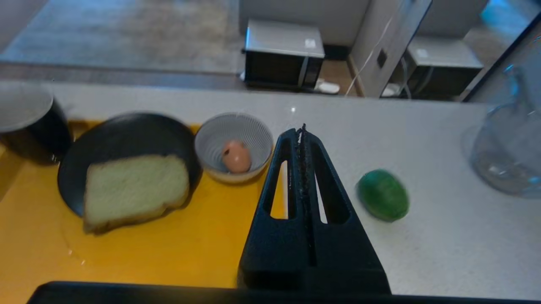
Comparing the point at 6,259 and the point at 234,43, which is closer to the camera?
the point at 6,259

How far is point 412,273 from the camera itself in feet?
1.248

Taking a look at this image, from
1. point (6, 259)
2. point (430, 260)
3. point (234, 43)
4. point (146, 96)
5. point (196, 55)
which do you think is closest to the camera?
point (6, 259)

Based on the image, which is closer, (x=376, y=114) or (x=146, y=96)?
(x=146, y=96)

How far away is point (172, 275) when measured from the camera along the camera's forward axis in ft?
1.135

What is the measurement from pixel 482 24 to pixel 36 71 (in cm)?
342.6

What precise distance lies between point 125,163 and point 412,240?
0.438m

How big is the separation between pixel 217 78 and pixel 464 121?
1422 millimetres

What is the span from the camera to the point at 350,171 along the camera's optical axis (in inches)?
18.41

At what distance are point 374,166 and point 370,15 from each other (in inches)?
58.25

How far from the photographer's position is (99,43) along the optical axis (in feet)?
5.878

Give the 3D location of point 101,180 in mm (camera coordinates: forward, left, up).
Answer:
(365, 232, -39)

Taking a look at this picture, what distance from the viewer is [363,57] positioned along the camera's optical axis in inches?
67.15

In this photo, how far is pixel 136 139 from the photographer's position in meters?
0.418

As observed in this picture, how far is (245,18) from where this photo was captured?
1716mm

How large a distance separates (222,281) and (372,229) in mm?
229

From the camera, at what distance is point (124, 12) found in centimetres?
204.4

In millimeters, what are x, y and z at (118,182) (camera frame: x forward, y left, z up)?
(370, 211, -42)

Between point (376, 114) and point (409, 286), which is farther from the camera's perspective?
point (376, 114)

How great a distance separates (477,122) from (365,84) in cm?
114.9

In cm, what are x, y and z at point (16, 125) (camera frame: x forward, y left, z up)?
(35.1, 33.4, 3.4)

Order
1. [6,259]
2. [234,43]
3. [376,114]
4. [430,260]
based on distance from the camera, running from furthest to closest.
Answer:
1. [234,43]
2. [376,114]
3. [430,260]
4. [6,259]

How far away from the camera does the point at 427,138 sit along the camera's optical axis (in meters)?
0.535
